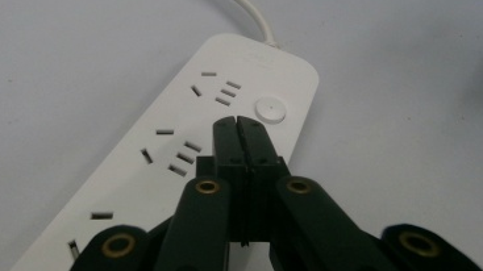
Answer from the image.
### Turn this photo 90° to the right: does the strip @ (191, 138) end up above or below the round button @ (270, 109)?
above

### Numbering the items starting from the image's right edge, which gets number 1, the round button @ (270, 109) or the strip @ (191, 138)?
the round button

